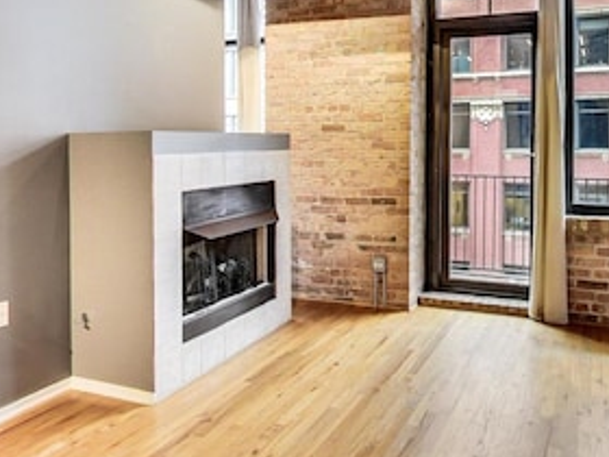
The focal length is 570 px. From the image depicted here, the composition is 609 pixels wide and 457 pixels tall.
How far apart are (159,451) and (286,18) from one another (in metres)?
3.37

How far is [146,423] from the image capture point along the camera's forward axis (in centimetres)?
313

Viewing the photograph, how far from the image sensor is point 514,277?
4612 mm

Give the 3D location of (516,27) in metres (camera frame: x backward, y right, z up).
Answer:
(-4.16, 1.71, 1.62)

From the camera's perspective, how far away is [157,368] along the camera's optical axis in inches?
131

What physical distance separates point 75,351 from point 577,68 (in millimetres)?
3934

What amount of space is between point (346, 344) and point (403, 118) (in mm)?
1742

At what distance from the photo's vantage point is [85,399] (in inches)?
136

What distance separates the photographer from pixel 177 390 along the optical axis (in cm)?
344

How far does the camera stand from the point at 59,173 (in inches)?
134

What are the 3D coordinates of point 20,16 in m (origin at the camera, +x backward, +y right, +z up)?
(-3.09, -1.47, 1.15)

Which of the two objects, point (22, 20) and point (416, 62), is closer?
point (22, 20)

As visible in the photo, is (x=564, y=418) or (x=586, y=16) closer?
(x=564, y=418)

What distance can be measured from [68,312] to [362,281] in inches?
85.4

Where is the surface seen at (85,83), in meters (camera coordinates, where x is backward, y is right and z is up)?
(-3.49, -1.27, 0.89)

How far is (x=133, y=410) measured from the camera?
10.8ft

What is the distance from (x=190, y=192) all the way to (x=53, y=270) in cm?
83

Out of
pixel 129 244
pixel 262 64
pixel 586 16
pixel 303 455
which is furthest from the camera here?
pixel 262 64

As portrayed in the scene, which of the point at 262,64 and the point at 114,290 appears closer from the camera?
the point at 114,290

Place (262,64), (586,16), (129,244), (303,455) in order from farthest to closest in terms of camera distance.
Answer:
(262,64), (586,16), (129,244), (303,455)

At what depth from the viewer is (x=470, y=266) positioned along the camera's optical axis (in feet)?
15.6

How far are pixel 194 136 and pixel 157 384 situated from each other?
1.37m

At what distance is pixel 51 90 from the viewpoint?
330 cm
